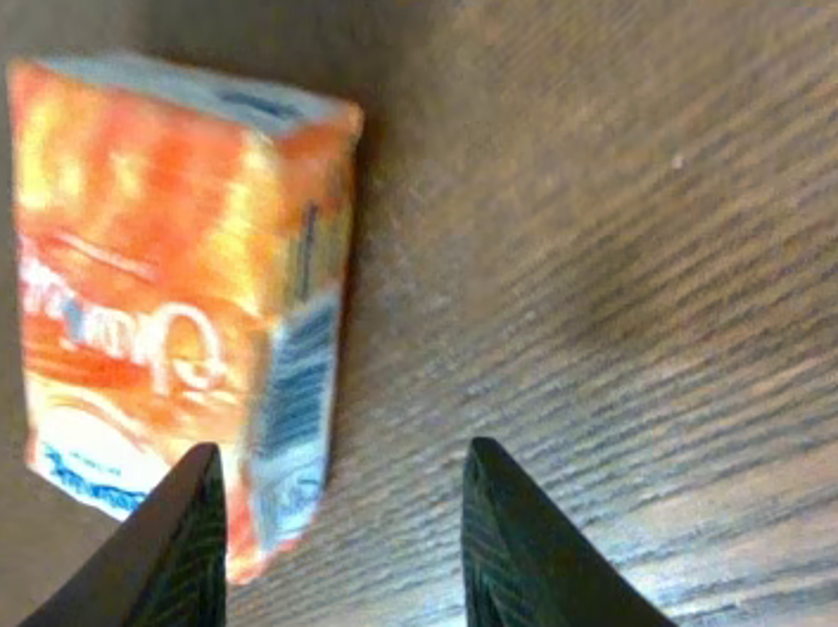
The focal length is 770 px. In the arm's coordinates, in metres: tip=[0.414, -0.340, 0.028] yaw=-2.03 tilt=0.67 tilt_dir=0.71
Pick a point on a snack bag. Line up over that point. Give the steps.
Snack bag: pixel (183, 162)
Going straight down, the gripper lands at: (451, 401)
Gap right in the picture ≈ -0.027 m
Gap up in the picture ≈ 0.037 m
Picture right, in the arm's axes = (cos(yaw), sin(yaw)) = (cos(-2.03), sin(-2.03)) = (-0.443, -0.896)
Picture up, in the arm's axes = (-sin(yaw), cos(yaw)) = (0.896, -0.443)
Move = gap right × picture right + gap up × picture up = -0.027 × (-0.443, -0.896) + 0.037 × (0.896, -0.443) = (0.045, 0.008) m
Target = tip + move = (0.414, -0.340) + (0.045, 0.008) = (0.459, -0.332) m
Length of the move = √(0.045² + 0.008²) = 0.046 m
Lined up before moving (within 0.02 m)? 0.046 ≥ 0.02, so no
